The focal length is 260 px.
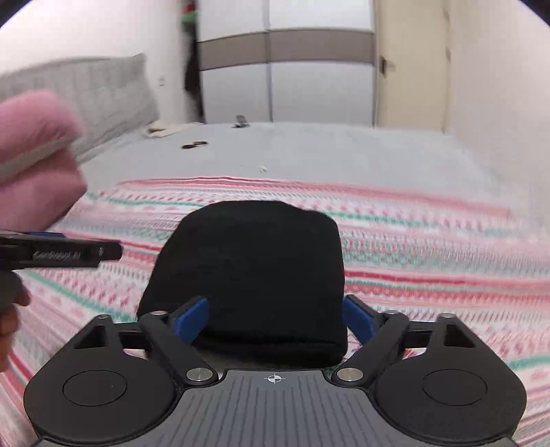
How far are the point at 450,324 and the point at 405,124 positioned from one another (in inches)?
97.23

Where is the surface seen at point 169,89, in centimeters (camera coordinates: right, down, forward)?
(-93.5, -129.8, 182.3)

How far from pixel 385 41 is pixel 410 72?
364 mm

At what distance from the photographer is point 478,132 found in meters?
1.430

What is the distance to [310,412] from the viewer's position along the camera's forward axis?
1.76 inches

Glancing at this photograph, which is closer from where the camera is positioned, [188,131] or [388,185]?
[388,185]

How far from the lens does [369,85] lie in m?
1.616

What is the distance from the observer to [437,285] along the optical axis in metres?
0.327

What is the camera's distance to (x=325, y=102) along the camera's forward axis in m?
1.776

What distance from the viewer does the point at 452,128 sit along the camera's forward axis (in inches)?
71.56

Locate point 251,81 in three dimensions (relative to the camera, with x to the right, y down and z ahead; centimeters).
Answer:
(-21.2, -129.8, 182.9)

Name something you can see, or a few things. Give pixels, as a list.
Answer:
- black pants (254, 271)

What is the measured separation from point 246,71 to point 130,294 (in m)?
2.076

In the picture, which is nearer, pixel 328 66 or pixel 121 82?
pixel 121 82

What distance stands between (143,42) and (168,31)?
0.376 metres

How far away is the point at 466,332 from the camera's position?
2.74 inches

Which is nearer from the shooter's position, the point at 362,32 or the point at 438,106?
the point at 362,32

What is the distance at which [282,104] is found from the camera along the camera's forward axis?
1868 millimetres
